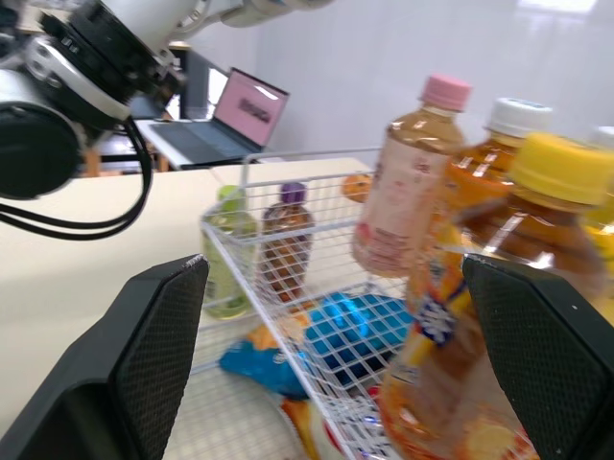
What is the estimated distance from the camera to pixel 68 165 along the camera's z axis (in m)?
0.23

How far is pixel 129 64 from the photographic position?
240 mm

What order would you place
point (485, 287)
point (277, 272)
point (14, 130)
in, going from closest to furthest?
1. point (485, 287)
2. point (14, 130)
3. point (277, 272)

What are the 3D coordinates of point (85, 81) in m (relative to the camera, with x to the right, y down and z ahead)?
(-0.138, -0.094, 0.231)

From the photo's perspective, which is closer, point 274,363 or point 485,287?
point 485,287

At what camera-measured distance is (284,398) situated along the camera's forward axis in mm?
311

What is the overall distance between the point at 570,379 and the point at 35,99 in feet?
0.93

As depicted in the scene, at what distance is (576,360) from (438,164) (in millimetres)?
209

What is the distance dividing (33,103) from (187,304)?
0.692ft

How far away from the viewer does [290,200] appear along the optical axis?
0.41m

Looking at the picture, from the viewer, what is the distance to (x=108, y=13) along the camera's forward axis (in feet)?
0.75

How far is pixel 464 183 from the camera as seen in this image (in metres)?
0.22

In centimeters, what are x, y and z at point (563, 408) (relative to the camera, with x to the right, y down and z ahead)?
(4.5, 3.1, 6.5)

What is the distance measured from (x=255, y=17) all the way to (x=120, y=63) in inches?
3.99

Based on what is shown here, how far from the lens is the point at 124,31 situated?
9.13 inches

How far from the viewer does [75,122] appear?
239 mm

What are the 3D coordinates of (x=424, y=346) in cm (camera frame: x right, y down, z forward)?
(5.2, 5.1, 16.8)

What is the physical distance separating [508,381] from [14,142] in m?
0.26

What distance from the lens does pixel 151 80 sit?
256 millimetres

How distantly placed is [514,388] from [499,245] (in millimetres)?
70

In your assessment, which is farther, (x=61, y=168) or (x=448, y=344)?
(x=61, y=168)

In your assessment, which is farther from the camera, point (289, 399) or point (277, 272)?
point (277, 272)

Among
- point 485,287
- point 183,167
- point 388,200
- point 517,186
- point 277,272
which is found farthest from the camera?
point 183,167
